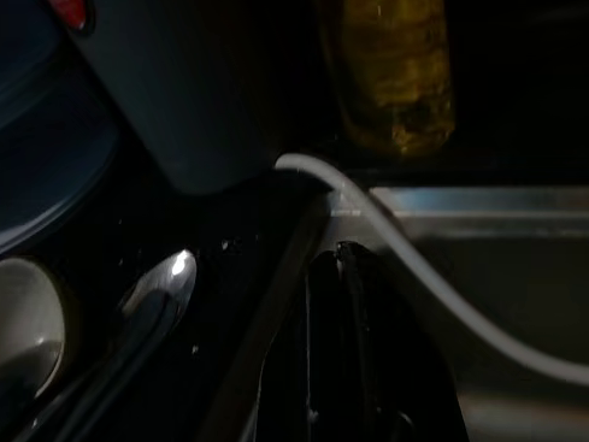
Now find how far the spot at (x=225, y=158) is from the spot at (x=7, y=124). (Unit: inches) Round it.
That's roughly 6 in.
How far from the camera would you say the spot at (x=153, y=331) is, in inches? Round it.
Somewhere near 10 in.
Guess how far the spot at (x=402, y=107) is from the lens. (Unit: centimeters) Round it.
32 cm from the camera.
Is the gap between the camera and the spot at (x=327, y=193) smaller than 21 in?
yes
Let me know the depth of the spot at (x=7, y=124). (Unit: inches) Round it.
The camera is 13 in from the spot at (x=7, y=124).
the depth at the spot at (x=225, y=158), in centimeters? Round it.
The depth is 34 cm.
